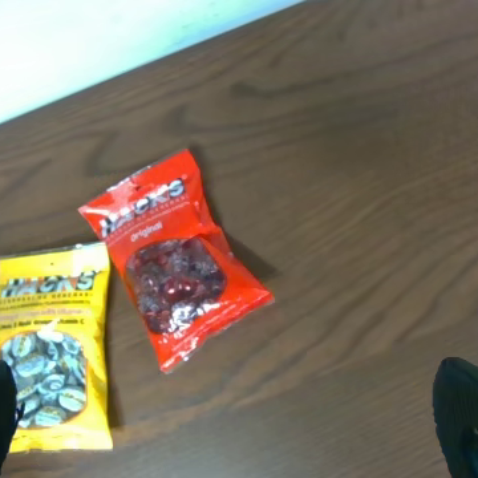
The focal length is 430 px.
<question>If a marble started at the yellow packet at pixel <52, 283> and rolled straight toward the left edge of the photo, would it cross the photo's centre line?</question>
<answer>no</answer>
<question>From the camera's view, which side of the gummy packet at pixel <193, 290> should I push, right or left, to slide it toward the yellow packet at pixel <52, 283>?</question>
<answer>right</answer>
